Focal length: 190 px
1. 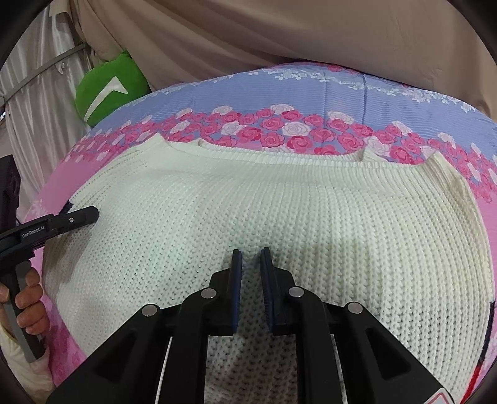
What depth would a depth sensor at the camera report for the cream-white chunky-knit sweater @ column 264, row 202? 0.132 m
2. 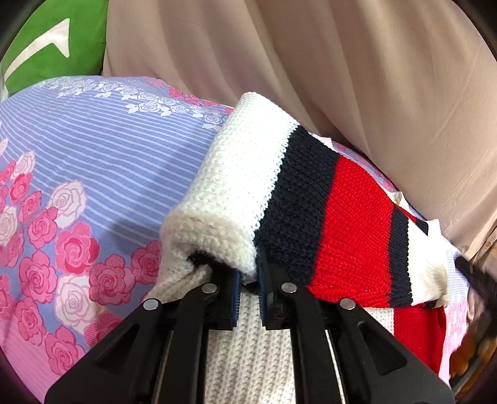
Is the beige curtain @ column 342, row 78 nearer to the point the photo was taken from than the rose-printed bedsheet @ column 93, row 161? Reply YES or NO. NO
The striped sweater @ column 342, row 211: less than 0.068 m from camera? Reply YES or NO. NO
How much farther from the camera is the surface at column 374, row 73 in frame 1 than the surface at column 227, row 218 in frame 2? 0.193 m
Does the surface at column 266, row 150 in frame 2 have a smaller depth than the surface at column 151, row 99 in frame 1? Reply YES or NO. YES
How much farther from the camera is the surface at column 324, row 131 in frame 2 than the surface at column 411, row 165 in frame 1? 0.171 m
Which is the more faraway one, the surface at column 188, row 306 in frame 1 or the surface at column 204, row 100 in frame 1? the surface at column 204, row 100 in frame 1
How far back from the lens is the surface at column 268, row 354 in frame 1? 0.077 m
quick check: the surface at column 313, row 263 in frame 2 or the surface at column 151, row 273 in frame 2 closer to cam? the surface at column 151, row 273 in frame 2
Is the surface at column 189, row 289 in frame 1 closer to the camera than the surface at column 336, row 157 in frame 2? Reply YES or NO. YES
